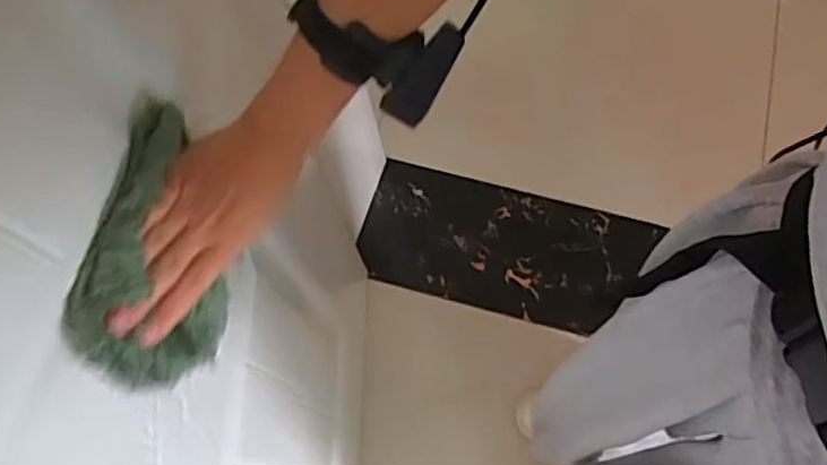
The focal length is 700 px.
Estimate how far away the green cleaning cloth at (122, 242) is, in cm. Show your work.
Edges: (177, 105), (86, 363)
Actual span ≈ 16.2 cm
Span in the image = √((177 − 86)² + (363 − 105)²) = 274 px
Distance = focal length × actual span / span in the image = 700 × 16.2 / 274 = 41.4 cm
